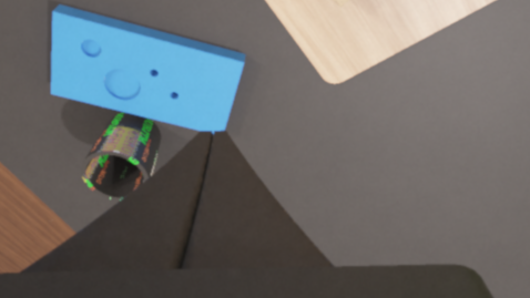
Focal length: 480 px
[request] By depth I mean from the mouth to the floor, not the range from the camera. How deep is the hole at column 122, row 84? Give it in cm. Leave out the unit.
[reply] 0.3
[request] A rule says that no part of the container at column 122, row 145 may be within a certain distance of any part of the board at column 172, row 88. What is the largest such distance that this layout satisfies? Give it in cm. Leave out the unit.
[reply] 0.6
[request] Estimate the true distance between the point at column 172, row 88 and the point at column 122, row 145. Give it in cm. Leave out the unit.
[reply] 5.3
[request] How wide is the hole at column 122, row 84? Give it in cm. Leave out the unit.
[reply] 2.6
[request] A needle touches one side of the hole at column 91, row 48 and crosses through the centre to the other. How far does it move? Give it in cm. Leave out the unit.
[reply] 1.4
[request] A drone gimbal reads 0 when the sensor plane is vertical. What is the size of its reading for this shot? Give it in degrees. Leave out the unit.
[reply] 50
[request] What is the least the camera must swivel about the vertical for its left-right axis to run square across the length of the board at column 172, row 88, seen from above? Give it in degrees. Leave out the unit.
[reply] 78
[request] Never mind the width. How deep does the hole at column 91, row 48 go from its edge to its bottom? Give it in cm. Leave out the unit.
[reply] 0.4
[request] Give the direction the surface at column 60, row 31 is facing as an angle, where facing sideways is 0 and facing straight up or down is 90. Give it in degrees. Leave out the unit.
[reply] 90
